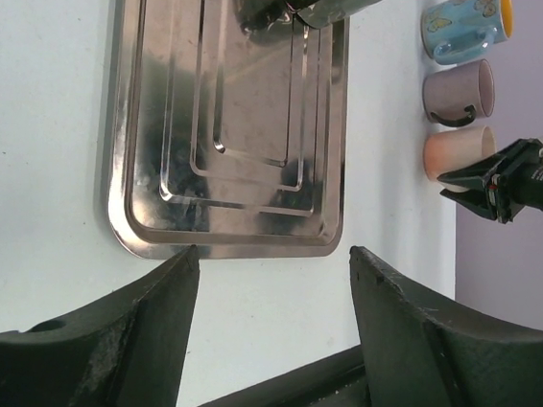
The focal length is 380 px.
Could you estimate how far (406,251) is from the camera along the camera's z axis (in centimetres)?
54.8

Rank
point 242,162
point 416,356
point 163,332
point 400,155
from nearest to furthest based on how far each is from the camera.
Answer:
point 416,356, point 163,332, point 242,162, point 400,155

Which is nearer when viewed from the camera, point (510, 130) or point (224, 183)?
point (224, 183)

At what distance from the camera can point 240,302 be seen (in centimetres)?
31.6

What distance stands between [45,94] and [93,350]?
0.20 meters

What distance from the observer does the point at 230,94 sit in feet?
1.02

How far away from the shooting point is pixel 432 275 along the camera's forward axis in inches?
24.29

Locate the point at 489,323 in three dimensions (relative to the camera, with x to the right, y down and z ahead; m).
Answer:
(0.044, 0.024, 0.074)

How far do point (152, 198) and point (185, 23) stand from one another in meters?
0.14

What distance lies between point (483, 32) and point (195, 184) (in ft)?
1.67

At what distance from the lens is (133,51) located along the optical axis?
0.25 metres

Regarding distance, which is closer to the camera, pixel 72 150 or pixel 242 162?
pixel 72 150

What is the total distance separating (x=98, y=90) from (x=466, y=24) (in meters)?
0.55

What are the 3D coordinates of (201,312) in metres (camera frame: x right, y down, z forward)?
(-0.054, 0.084, 0.288)

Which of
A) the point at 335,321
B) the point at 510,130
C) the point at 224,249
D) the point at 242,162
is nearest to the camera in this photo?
the point at 224,249

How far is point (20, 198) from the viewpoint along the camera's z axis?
0.20 meters

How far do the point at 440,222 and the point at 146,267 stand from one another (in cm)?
54.7

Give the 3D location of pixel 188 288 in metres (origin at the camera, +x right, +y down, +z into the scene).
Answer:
(-0.030, 0.031, 0.134)

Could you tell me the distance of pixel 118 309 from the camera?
8.6 centimetres

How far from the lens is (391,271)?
0.375 feet

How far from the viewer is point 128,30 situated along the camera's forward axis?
0.24 metres

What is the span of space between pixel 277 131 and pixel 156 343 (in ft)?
0.91

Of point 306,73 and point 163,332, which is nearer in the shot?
point 163,332
